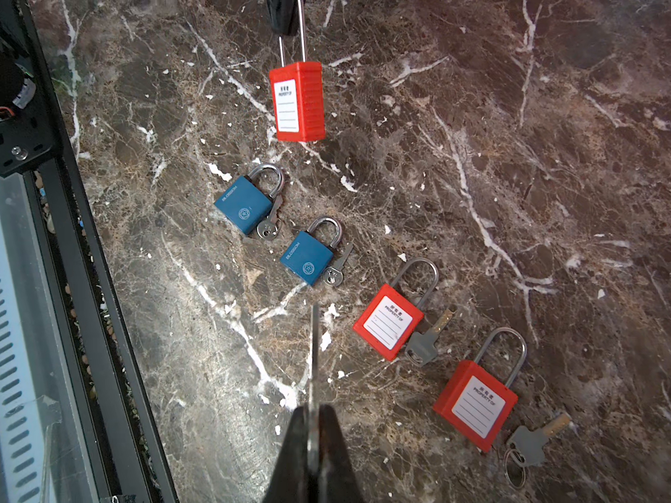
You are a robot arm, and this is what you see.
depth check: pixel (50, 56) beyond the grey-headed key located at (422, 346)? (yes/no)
yes
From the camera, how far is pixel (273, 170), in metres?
0.290
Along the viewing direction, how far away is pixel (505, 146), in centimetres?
29.8
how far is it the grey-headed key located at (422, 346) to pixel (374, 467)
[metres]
0.096
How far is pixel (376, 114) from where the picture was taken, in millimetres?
309
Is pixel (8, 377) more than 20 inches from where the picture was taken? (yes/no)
no
